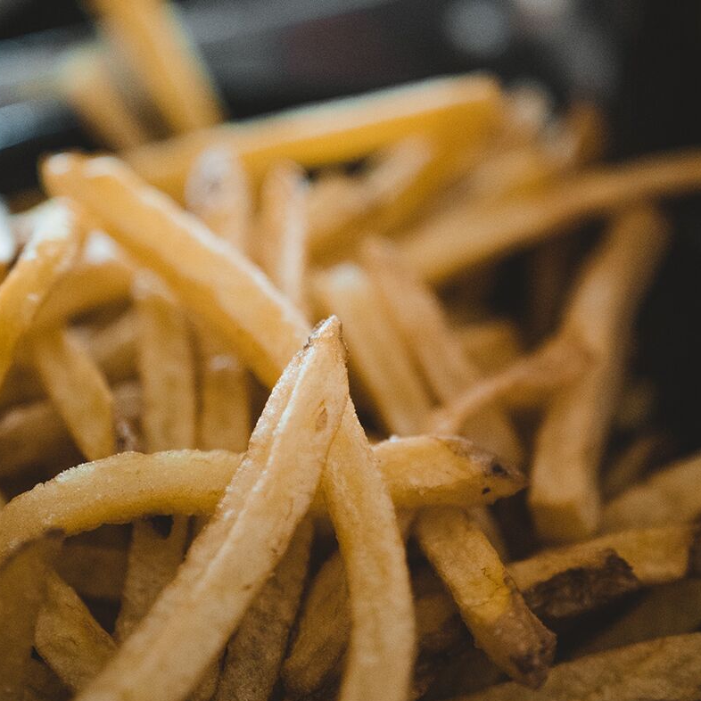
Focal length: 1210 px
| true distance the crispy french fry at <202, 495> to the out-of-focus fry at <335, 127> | 10.9 cm. |
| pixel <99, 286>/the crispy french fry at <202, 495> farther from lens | Pixel <99, 286>. |
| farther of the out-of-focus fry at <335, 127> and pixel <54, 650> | The out-of-focus fry at <335, 127>. |
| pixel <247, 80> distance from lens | 31.2 cm. |
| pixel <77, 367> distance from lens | 18.3 cm. |
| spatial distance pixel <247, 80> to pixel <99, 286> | 13.3 cm. |
